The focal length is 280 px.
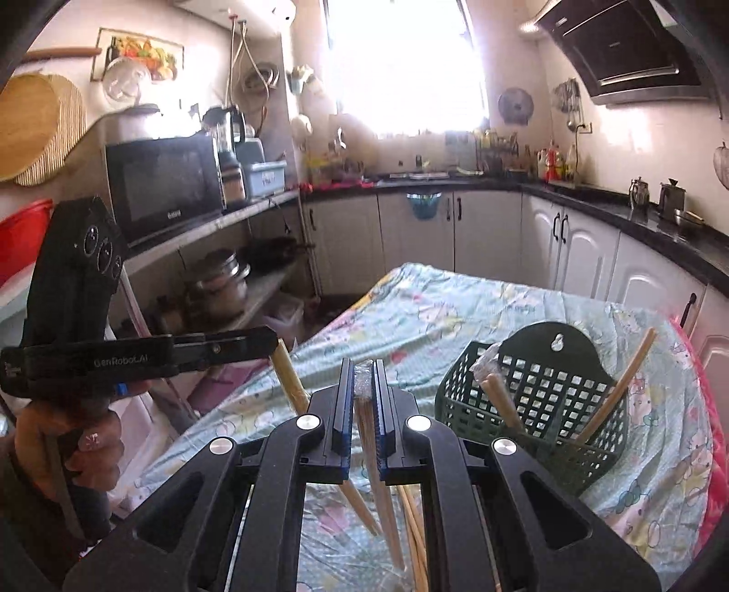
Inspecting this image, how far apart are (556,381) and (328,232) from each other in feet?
4.822

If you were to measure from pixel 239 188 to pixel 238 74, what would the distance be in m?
1.076

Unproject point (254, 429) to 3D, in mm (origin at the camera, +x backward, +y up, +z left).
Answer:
(-328, -176, 146)

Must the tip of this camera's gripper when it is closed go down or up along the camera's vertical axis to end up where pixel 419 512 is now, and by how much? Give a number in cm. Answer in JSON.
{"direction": "down", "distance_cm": 17.2}

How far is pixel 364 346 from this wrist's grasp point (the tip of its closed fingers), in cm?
34.4

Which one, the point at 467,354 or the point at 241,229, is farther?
the point at 241,229

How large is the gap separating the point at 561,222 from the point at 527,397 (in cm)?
108.4

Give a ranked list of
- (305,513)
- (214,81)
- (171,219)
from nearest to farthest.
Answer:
1. (305,513)
2. (171,219)
3. (214,81)

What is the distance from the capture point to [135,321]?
469 mm

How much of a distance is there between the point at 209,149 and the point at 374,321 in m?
0.703

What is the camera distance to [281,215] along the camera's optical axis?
60.32 inches

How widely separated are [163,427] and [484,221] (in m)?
1.669

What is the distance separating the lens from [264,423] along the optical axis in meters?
0.341

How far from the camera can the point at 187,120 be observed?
0.963 metres

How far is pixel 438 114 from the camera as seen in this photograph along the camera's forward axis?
5.390 ft

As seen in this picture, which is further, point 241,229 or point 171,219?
point 241,229

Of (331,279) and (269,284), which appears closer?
(269,284)

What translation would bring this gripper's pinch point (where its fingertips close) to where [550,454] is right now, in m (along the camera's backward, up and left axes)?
(-0.033, -0.090, -0.152)

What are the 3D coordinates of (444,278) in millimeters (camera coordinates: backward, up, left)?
(-670, 52, -203)

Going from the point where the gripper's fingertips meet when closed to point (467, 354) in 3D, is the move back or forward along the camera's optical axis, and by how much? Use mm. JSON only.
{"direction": "forward", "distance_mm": 133}

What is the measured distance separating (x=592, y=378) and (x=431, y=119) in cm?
203.6

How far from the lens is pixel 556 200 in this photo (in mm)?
942

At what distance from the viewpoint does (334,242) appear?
1.578 metres

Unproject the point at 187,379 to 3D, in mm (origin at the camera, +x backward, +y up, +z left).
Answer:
(-638, -221, 481)

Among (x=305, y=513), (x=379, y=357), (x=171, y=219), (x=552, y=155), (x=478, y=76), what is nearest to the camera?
(x=305, y=513)

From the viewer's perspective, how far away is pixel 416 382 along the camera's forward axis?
38.1 cm

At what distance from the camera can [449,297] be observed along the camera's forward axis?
0.584 m
